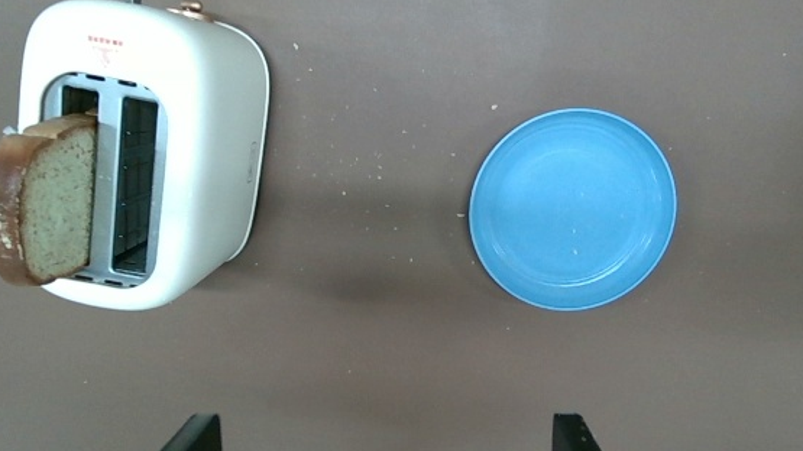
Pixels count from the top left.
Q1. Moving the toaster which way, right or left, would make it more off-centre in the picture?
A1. left

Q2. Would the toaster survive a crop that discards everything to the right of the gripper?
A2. yes

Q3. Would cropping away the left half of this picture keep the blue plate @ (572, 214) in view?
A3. yes

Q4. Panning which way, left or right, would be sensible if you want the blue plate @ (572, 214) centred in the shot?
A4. right

